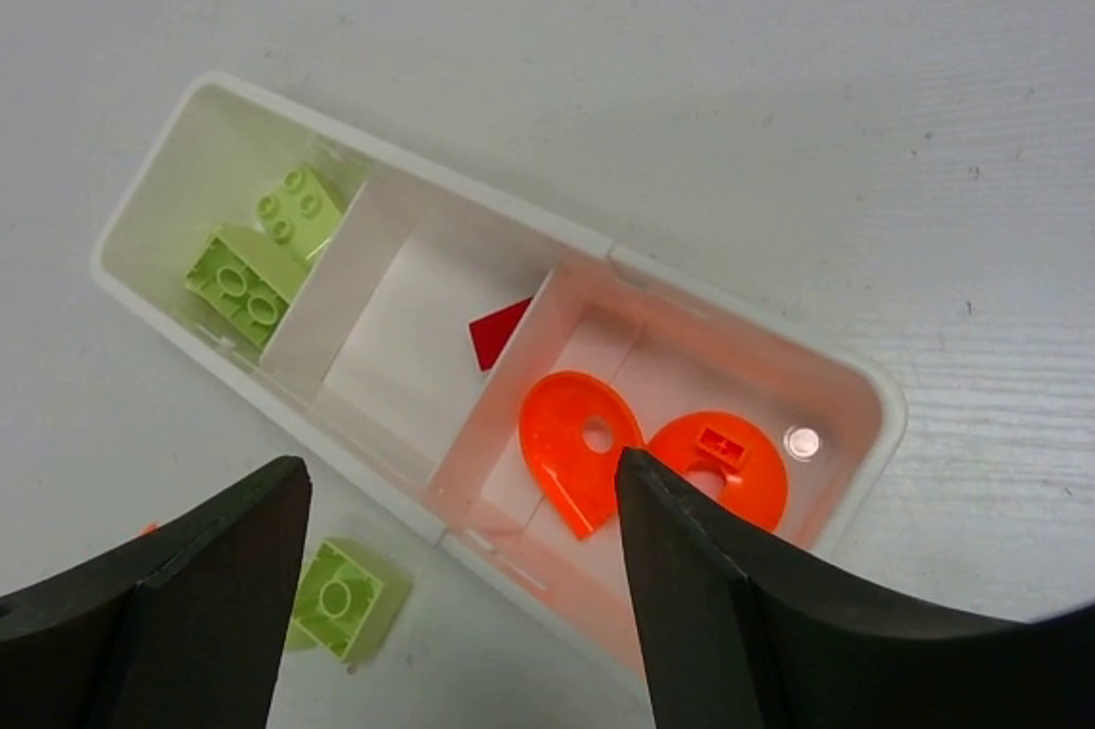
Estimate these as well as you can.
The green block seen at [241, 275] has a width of 4.0 centimetres.
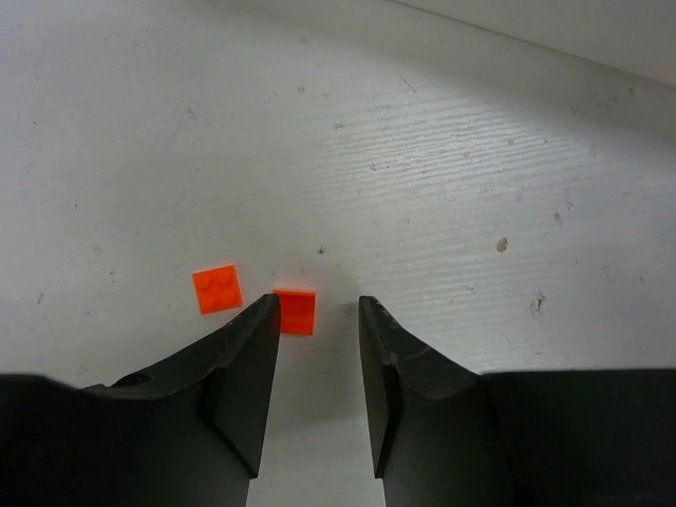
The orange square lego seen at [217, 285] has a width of 1.6 centimetres.
